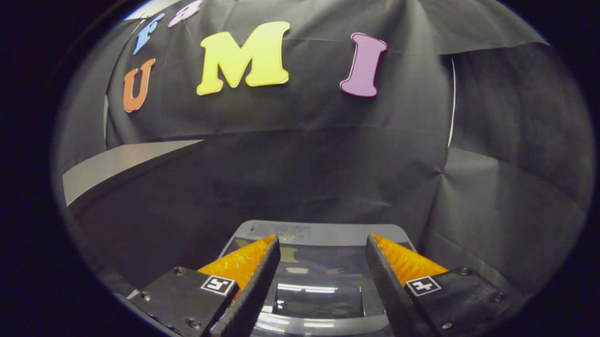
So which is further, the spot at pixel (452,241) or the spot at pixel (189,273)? The spot at pixel (452,241).
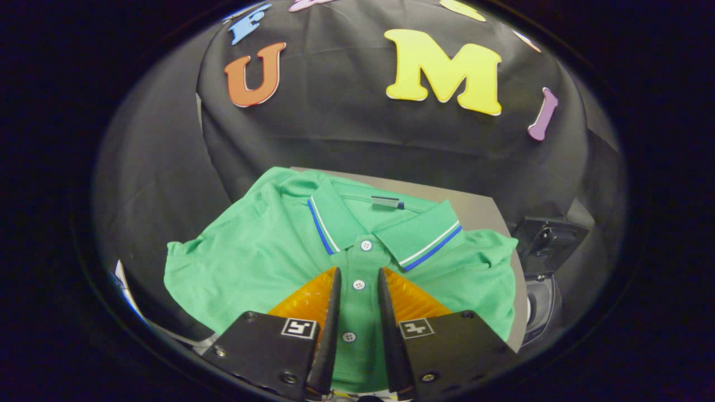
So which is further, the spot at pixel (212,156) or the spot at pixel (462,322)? The spot at pixel (212,156).
